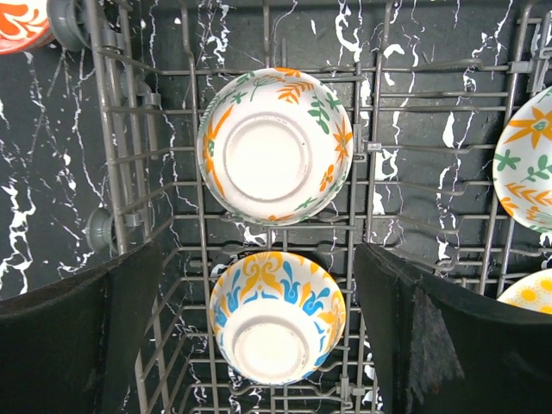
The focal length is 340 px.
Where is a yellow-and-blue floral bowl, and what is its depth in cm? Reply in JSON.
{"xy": [277, 306], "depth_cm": 25.0}
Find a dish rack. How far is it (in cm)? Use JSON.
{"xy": [185, 375], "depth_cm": 33.9}
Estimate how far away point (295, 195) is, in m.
0.23
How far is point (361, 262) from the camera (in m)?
0.14
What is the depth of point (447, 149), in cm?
26.7
